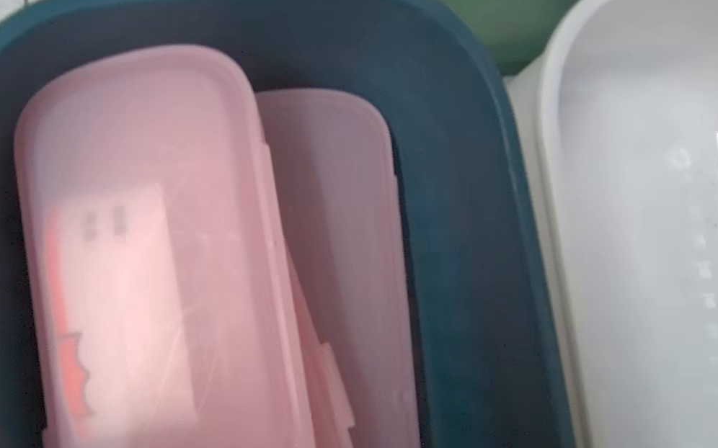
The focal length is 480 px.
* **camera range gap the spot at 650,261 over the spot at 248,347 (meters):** 0.135
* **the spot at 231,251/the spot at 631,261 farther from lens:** spot at 631,261
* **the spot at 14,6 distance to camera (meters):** 0.174
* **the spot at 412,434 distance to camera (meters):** 0.183
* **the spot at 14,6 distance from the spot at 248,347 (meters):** 0.158
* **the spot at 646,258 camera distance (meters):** 0.265
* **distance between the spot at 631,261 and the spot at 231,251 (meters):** 0.207
